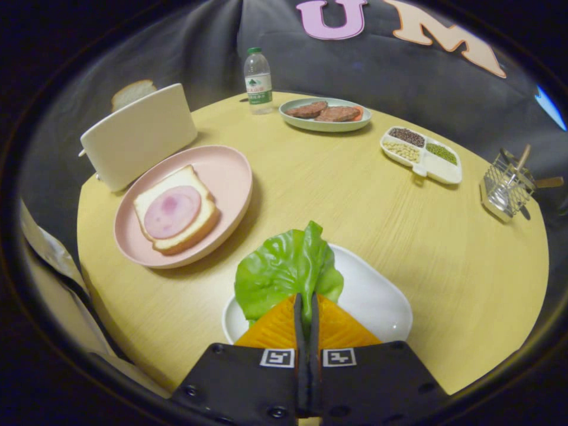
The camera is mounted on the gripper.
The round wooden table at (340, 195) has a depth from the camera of 0.247 metres.
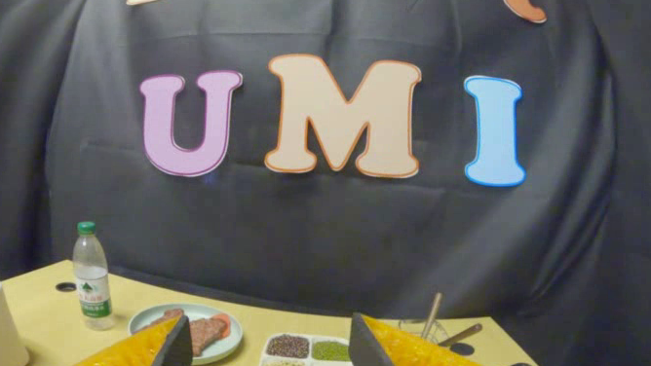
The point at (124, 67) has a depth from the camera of 0.735 metres.
